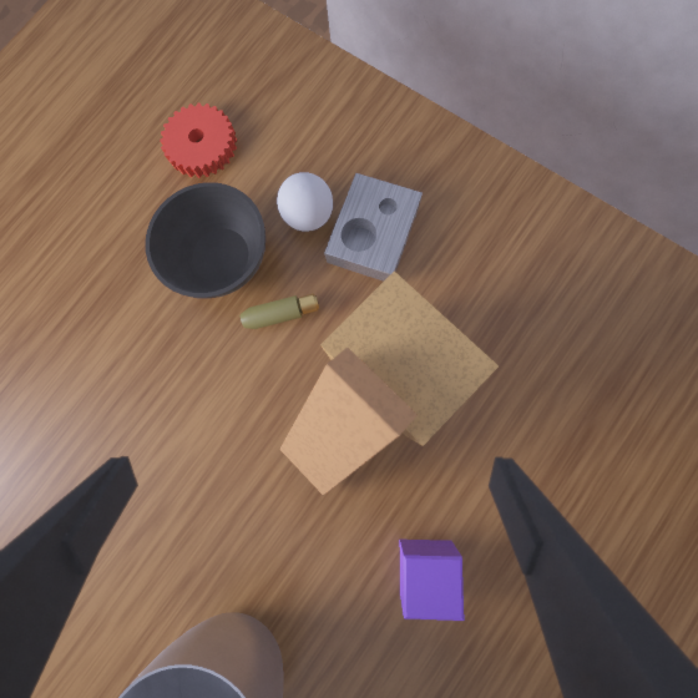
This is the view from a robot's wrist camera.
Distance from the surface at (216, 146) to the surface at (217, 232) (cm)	6.8
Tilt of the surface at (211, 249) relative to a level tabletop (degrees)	0
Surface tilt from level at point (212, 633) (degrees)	86
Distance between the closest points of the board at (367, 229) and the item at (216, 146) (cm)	10.2
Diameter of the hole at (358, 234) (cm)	2.6
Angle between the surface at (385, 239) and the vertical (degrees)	90
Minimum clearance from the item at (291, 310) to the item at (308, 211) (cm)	4.6
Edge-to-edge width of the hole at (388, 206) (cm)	1.3
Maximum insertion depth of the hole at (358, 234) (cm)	1.6
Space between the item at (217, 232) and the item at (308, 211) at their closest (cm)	1.4
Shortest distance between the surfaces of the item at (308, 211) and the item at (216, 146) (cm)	6.1
